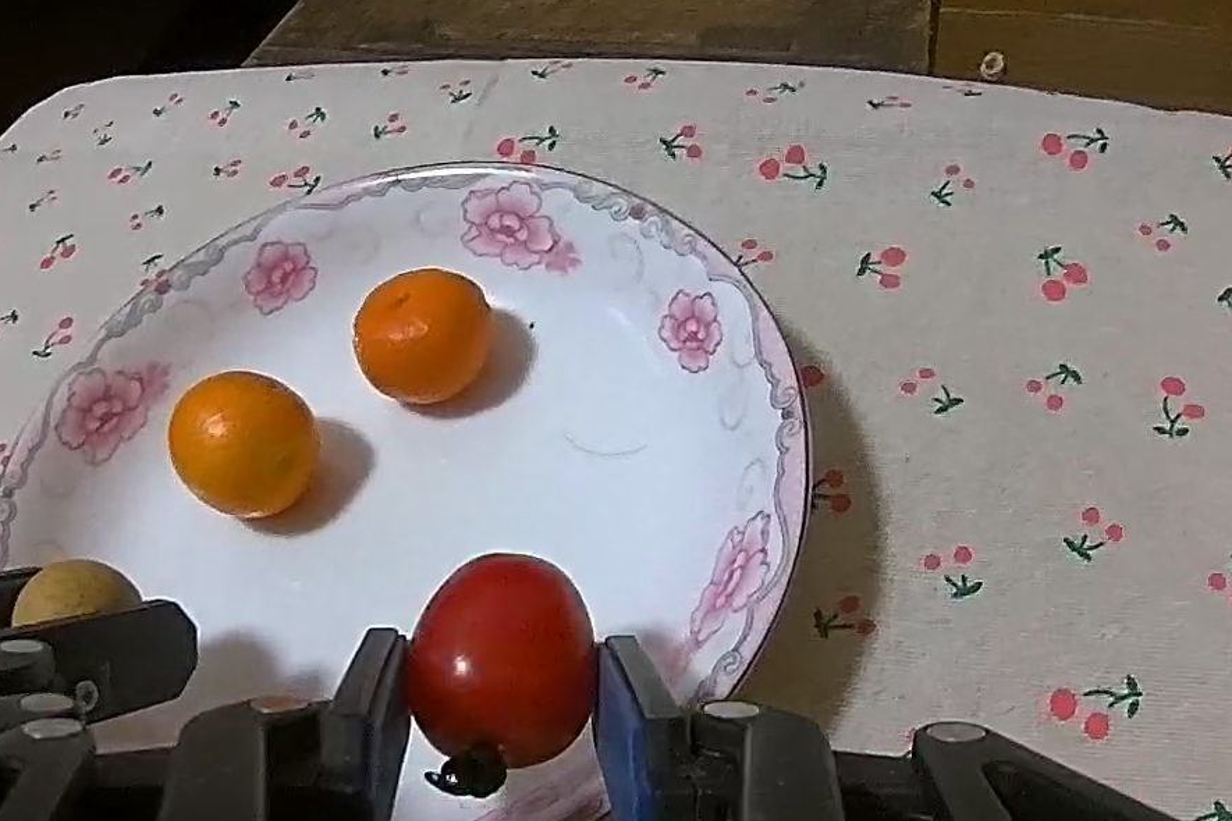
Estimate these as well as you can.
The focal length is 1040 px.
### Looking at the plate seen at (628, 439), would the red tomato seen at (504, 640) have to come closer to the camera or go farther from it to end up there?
farther

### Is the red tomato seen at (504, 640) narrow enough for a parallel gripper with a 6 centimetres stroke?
yes

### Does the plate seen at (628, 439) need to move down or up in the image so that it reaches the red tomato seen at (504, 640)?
down

